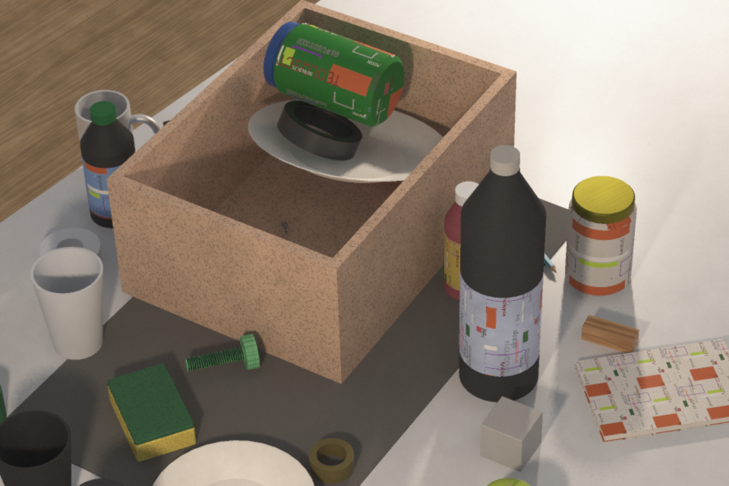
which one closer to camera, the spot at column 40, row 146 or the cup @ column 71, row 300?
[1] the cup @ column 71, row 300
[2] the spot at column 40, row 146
1
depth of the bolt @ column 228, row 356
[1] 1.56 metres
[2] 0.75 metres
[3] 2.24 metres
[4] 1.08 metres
3
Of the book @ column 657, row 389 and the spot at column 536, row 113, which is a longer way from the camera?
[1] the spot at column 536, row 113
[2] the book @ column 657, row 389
1
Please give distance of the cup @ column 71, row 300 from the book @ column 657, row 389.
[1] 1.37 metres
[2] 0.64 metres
2
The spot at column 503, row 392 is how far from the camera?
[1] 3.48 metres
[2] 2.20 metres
2
